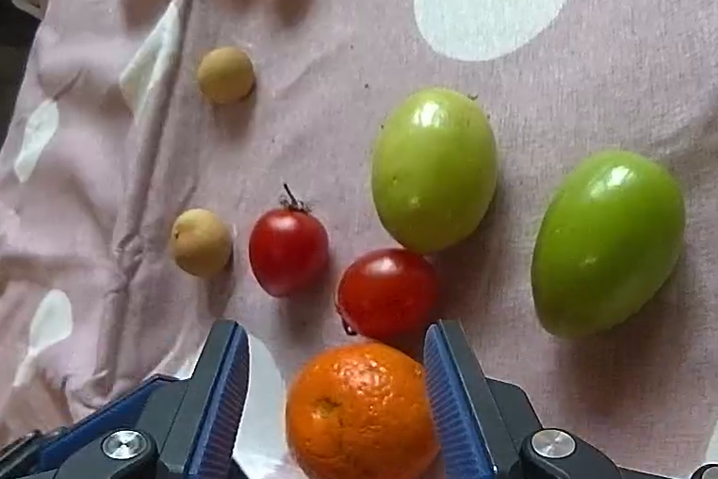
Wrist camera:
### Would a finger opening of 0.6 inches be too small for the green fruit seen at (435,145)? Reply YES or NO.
YES.

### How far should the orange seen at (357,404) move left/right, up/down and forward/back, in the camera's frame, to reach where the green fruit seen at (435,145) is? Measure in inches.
0.8 inches to the right, 2.4 inches up, 1.0 inches forward.

